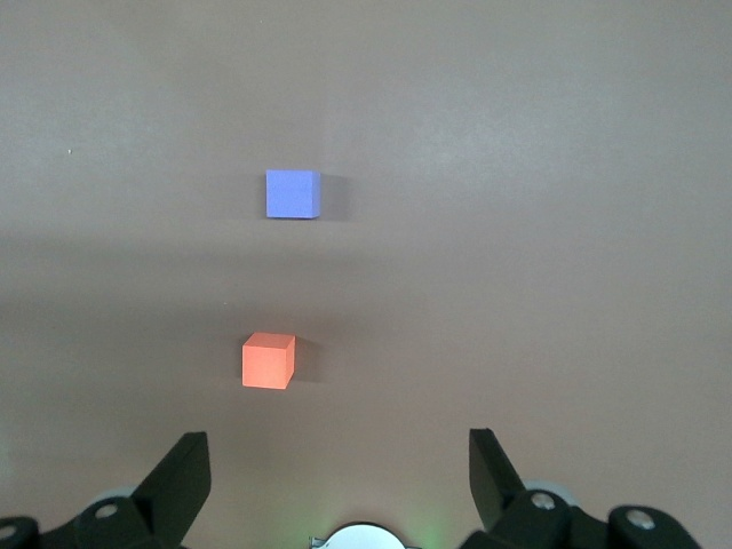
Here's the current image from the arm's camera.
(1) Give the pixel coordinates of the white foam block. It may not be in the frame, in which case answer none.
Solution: none
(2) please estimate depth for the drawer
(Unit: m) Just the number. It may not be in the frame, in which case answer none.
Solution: none
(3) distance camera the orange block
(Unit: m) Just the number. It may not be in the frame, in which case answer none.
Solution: 0.615
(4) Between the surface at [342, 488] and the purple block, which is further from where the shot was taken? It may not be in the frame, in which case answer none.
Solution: surface at [342, 488]
